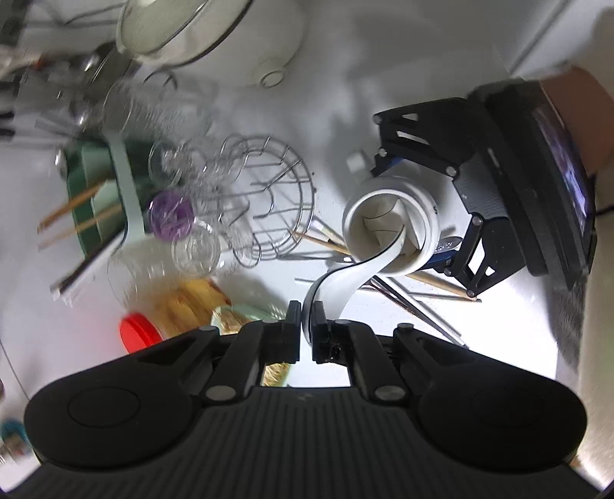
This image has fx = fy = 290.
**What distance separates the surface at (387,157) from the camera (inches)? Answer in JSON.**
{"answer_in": 9.0}

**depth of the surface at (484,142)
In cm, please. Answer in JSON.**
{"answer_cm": 9.9}

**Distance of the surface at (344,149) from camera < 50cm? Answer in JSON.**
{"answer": true}

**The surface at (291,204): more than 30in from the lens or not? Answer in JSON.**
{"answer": false}

